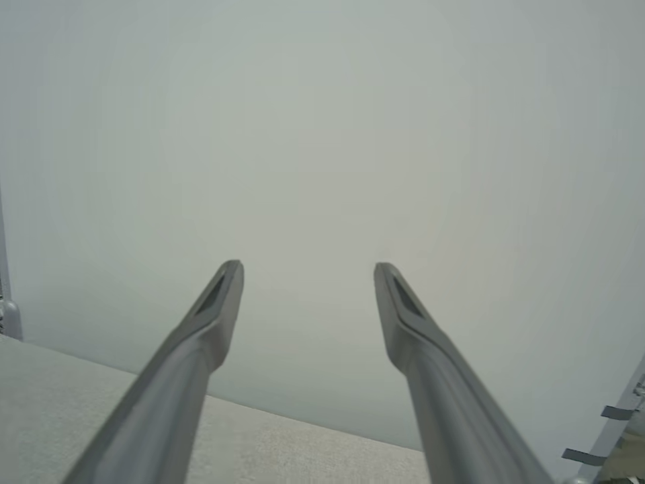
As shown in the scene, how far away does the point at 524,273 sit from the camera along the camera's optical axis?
1.640 feet

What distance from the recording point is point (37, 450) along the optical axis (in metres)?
0.282

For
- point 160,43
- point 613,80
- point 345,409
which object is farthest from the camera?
point 345,409

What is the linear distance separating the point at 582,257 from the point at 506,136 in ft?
0.663

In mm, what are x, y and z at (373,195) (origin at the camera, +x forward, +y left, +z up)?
(509, -77, 70)

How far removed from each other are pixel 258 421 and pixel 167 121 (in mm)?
483

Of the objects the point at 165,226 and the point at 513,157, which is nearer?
the point at 513,157

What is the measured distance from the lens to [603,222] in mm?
470

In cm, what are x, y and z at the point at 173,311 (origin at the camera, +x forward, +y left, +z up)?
(61.7, 28.7, -13.5)

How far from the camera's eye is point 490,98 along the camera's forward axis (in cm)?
46.0

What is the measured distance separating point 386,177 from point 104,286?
586 mm

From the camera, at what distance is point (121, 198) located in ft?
1.911

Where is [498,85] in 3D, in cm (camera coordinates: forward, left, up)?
(45.5, -23.6, 21.0)

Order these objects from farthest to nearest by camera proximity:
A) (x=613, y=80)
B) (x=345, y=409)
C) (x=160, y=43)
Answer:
1. (x=345, y=409)
2. (x=160, y=43)
3. (x=613, y=80)

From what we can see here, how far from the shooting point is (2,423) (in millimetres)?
297

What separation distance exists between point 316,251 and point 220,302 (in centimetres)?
45.2

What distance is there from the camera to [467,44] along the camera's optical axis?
0.449 metres

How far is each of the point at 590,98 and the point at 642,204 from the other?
15.9cm

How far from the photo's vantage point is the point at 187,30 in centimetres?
50.0

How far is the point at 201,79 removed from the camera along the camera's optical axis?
0.514 m

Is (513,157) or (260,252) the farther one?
(260,252)

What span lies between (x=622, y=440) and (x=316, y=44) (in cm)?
94.8

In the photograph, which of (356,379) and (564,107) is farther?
(356,379)
